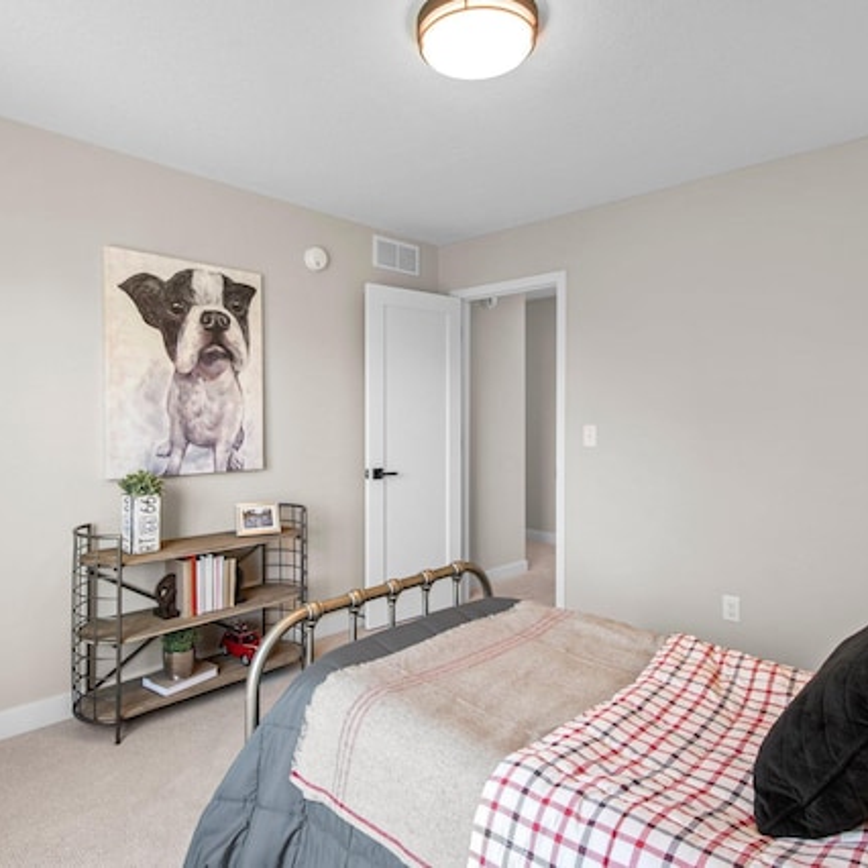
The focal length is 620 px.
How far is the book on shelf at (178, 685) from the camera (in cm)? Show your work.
Edge pixels: (142, 686), (218, 667)
Physical size ≈ 36.3 cm
Size in the image = sqrt((218 - 142)^2 + (686 - 667)^2) = 78 px
Depth = focal length * physical size / size in the image = 620 * 36.3 / 78 = 288.5 cm
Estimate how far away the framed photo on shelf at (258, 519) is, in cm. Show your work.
Edge pixels: (235, 520), (280, 520)
Physical size ≈ 23.2 cm
Size in the image = 280 - 235 = 45 px
Depth = focal length * physical size / size in the image = 620 * 23.2 / 45 = 319.6 cm
